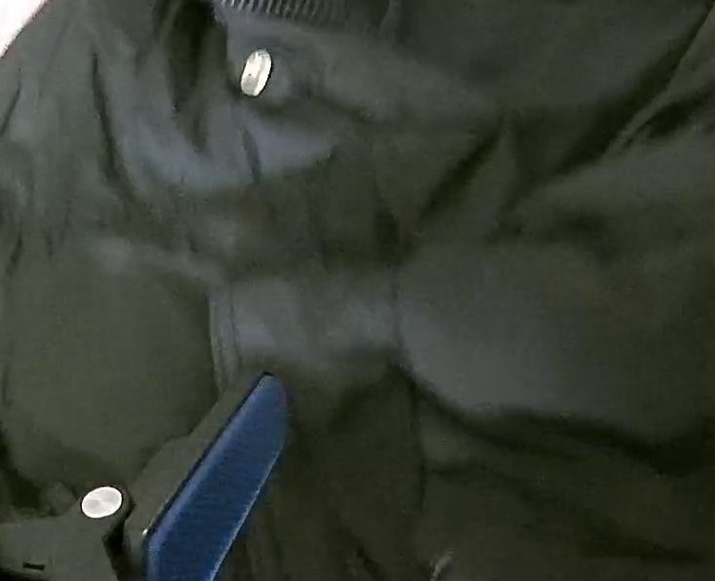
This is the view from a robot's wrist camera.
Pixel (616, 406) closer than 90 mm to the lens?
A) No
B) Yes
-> A) No
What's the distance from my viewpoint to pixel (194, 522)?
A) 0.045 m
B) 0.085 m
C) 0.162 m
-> B) 0.085 m
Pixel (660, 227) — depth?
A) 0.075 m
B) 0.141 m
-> B) 0.141 m
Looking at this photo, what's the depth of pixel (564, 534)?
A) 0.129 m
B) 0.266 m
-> A) 0.129 m
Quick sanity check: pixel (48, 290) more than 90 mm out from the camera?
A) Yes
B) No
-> A) Yes
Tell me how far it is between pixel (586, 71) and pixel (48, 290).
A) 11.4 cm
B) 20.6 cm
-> B) 20.6 cm
